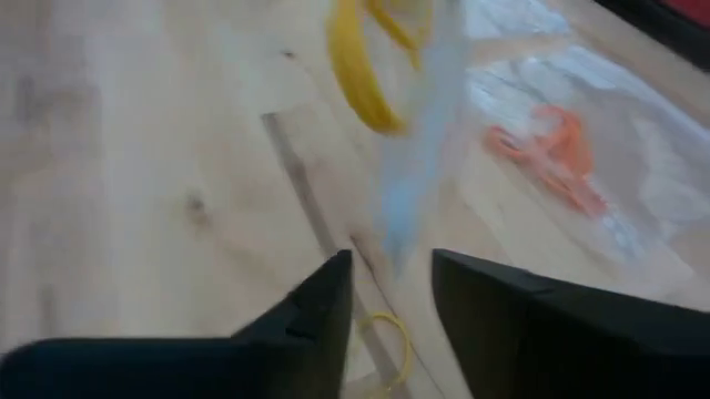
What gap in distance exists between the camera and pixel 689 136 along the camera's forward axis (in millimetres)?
249

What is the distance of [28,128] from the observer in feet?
0.694

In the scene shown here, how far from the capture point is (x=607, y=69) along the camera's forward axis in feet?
0.950

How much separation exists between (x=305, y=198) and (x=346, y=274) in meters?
0.105

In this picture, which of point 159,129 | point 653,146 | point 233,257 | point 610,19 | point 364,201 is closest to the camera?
point 233,257

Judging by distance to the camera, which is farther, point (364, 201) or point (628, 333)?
point (364, 201)

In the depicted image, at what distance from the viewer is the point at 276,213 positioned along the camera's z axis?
19.0 centimetres

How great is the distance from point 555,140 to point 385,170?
119 mm

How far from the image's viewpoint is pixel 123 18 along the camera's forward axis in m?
0.283

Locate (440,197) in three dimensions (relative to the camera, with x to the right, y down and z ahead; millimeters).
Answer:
(47, -2, 203)

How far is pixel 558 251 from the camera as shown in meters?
0.189

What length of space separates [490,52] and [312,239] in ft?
0.725

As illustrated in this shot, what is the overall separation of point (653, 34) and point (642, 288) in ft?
0.904

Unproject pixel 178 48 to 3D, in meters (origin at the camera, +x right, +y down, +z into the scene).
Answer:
(-0.134, -0.115, 0.266)

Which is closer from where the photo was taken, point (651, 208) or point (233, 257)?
point (233, 257)

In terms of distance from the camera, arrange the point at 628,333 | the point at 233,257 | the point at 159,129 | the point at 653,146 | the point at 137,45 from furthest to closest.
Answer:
the point at 137,45 > the point at 653,146 > the point at 159,129 > the point at 233,257 > the point at 628,333

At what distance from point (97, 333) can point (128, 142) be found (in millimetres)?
112

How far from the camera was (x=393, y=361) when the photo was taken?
0.152m

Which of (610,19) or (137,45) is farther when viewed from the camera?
(610,19)

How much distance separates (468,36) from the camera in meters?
0.301

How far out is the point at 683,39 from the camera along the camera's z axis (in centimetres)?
31.0

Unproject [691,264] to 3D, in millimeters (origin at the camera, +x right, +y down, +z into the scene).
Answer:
(179, 33, 190)

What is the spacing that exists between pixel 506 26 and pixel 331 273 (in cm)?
31.4
